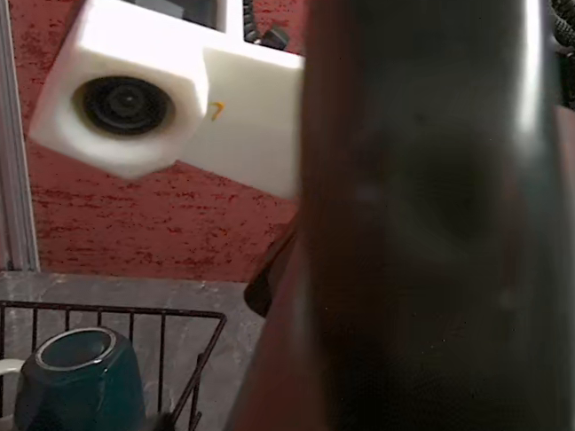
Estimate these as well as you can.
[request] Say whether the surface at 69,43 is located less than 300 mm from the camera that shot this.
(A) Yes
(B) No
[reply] A
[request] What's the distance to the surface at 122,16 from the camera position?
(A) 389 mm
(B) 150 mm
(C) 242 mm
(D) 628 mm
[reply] B
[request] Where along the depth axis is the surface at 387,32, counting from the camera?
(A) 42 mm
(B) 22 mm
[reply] A
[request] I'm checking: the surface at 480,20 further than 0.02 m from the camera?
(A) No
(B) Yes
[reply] B
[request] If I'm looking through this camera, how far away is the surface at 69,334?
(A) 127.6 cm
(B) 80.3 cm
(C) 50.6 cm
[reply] C
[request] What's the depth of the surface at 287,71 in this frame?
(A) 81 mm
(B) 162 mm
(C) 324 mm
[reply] B
